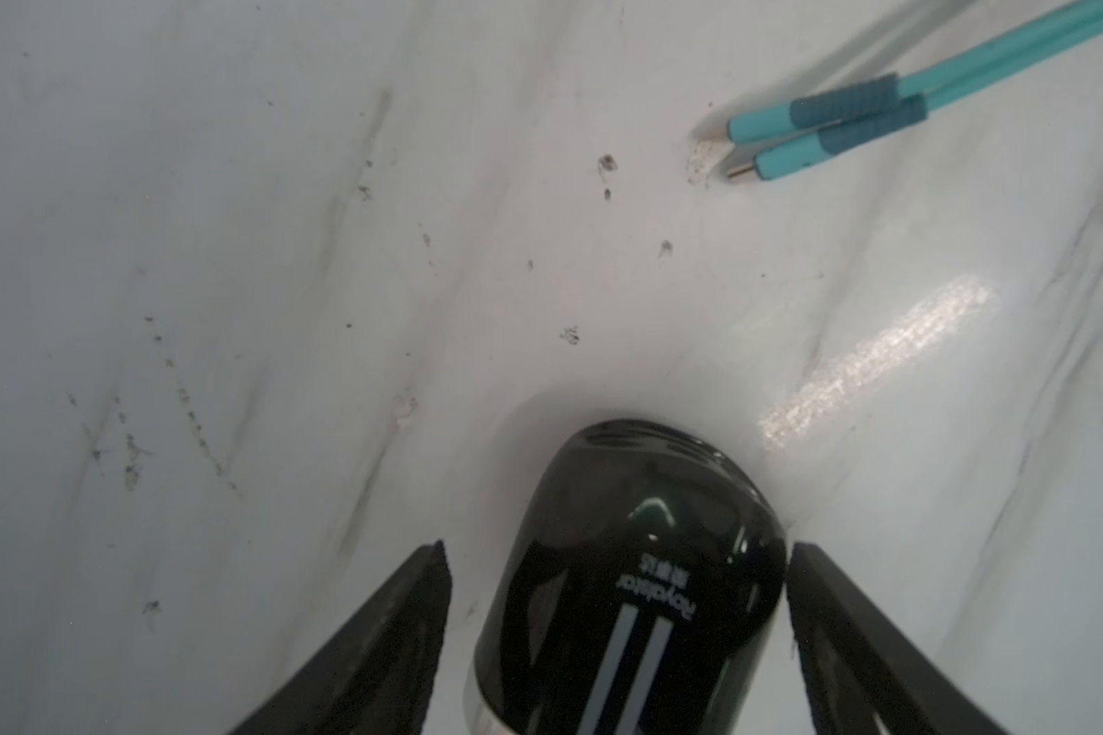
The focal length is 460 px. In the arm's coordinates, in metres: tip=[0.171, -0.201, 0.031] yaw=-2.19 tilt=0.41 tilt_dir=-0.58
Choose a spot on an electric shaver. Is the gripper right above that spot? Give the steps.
Electric shaver: pixel (630, 581)
Spot straight below the gripper: (620, 573)
Offset right in the image ~ 0.003 m
Offset up in the image ~ 0.005 m
Image right, in the arm's axes = (cos(yaw), sin(yaw)) = (cos(-2.19), sin(-2.19)) = (-0.580, -0.814)
Image up, in the arm's axes = (-sin(yaw), cos(yaw)) = (0.814, -0.580)
Move = offset right * image right + offset up * image up = 0.003 * (-0.580, -0.814) + 0.005 * (0.814, -0.580) = (0.002, -0.005) m
New position = tip + move = (0.171, -0.201) + (0.002, -0.005) = (0.173, -0.206) m
Distance to move = sqrt(0.002**2 + (-0.005)**2) = 0.005 m
Lined up (within 0.02 m)? 0.005 < 0.02, so yes
